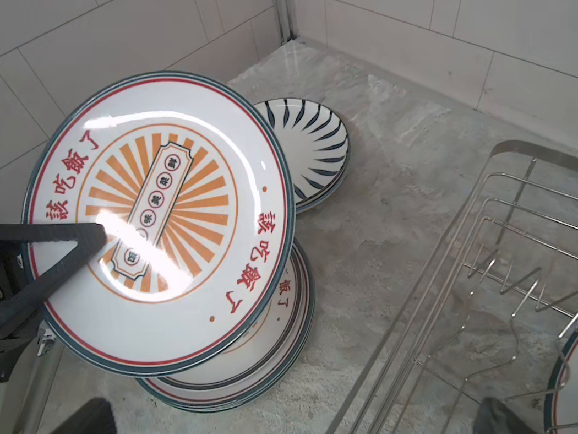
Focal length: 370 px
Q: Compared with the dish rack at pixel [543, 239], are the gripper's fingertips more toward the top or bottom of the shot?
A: bottom
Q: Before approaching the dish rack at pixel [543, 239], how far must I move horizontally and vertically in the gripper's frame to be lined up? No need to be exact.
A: right 11 inches, then down 5 inches
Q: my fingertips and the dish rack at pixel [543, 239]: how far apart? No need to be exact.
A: 16 inches
